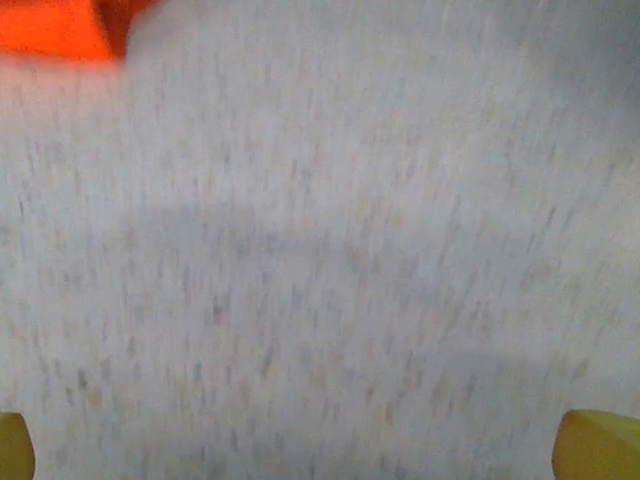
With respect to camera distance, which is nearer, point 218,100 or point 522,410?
point 522,410

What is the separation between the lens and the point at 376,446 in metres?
0.142

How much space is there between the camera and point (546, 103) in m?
0.255

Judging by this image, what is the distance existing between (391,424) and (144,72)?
0.633 feet

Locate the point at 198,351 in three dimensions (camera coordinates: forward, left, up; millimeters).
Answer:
(155, 36, -33)

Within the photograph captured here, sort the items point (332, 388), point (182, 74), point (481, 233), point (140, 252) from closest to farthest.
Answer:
point (332, 388)
point (140, 252)
point (481, 233)
point (182, 74)

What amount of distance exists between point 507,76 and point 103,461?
0.802 ft

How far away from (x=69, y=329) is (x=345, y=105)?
0.150 meters

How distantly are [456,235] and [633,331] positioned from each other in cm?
6.3

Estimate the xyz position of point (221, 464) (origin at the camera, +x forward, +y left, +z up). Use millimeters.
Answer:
(134, 26, -58)

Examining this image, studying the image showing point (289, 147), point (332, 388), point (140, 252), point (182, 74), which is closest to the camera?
point (332, 388)

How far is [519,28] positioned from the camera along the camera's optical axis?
300 mm

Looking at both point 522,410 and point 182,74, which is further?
point 182,74

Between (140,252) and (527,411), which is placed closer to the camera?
(527,411)

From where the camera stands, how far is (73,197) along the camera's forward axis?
0.189 meters

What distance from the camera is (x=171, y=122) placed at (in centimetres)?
22.3

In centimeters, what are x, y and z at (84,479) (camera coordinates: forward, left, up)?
(12.8, 6.0, -6.0)

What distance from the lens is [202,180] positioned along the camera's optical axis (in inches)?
7.92

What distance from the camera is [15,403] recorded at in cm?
13.9

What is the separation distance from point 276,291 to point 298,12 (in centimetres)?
18.8

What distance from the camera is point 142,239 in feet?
0.591

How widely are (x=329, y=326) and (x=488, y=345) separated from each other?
0.049 metres

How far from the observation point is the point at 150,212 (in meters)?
0.188
